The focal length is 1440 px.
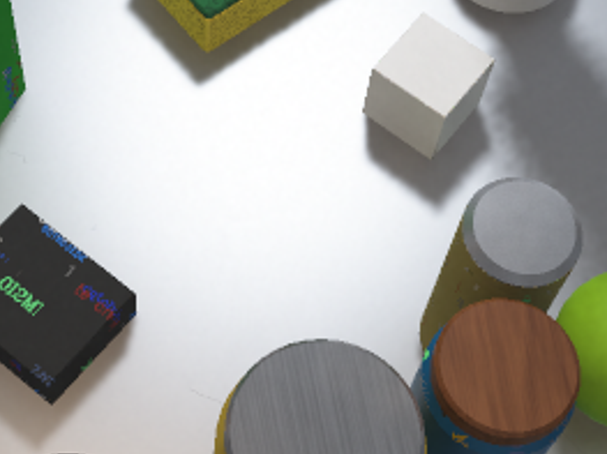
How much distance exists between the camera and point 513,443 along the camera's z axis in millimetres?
606

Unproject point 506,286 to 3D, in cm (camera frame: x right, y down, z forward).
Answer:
(8.7, 2.6, 62.9)

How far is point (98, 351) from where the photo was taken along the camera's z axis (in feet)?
2.391

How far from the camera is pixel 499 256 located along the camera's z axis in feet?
2.056

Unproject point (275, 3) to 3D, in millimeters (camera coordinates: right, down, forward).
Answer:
(-16, -129, 824)

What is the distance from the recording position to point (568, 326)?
27.72 inches

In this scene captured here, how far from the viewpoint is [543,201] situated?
0.640 m

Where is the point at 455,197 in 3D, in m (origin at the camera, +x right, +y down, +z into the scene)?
(0.083, -0.017, 0.789)

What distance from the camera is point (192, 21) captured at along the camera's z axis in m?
0.803

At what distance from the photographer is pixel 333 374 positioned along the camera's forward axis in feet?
1.934

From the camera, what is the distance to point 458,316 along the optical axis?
618mm

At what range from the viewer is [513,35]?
83.8 cm
